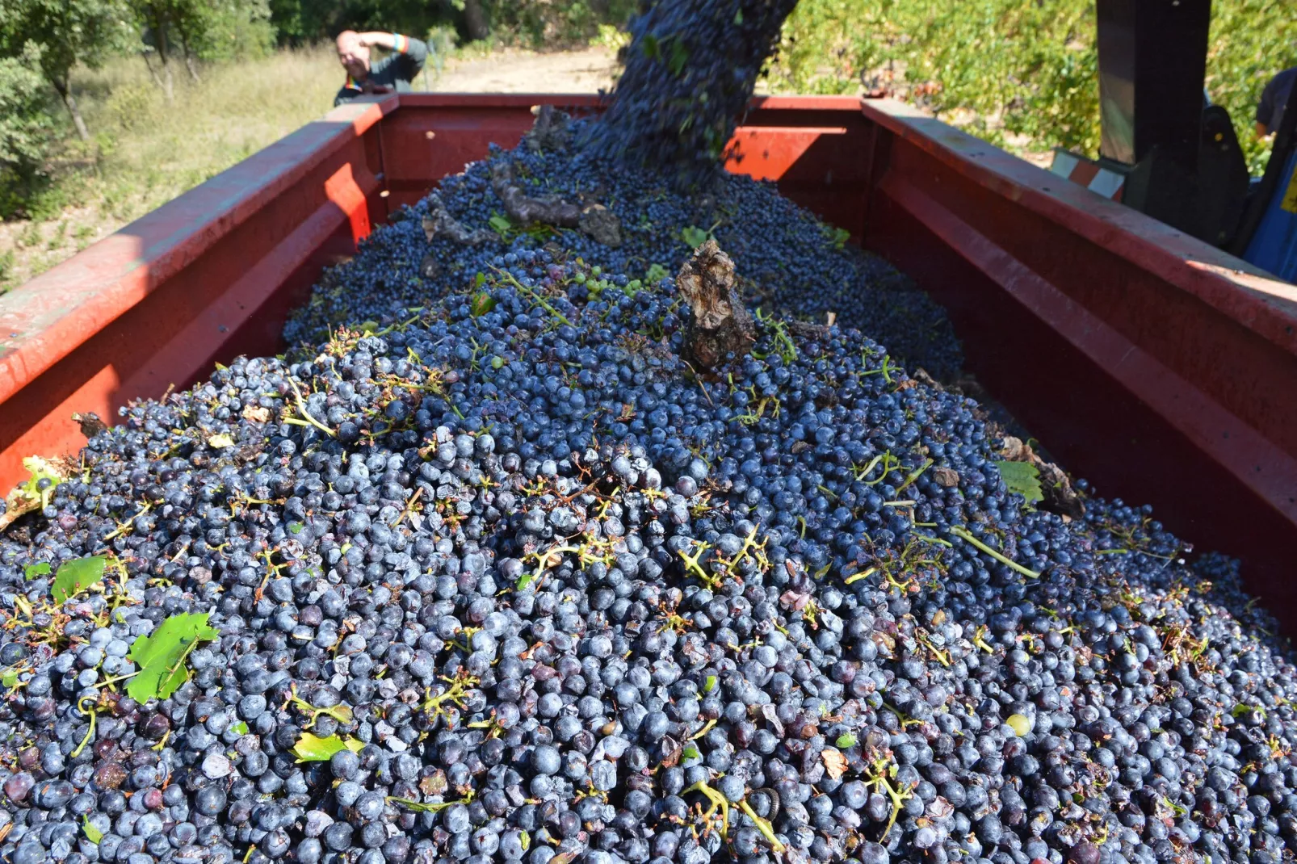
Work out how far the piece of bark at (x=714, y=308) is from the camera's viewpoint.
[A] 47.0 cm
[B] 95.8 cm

B

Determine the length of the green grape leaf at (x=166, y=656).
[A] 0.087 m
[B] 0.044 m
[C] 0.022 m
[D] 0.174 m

A

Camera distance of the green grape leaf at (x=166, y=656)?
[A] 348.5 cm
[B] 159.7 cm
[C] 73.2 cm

C

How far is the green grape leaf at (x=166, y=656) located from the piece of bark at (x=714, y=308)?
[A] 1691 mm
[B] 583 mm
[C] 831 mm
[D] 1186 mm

B

